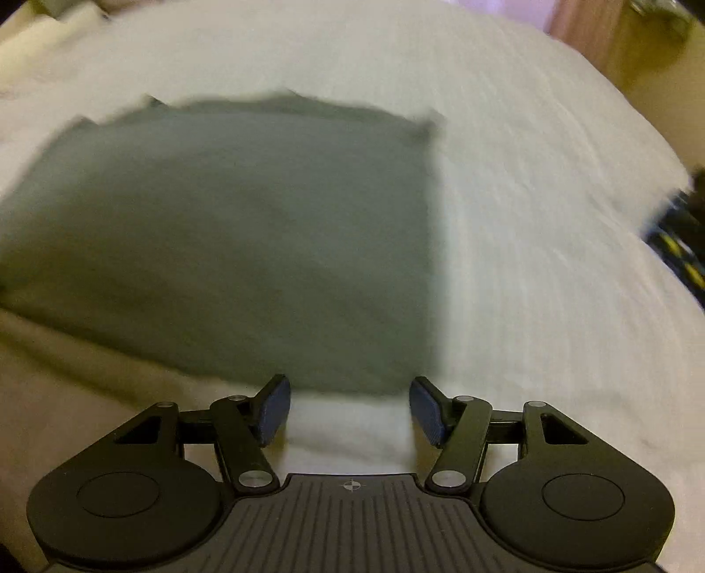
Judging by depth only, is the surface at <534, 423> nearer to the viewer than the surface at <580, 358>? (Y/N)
Y.

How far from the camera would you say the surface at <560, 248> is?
18.4 cm.

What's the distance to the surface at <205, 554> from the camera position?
3.6 cm.

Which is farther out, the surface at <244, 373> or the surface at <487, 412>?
The surface at <244, 373>.

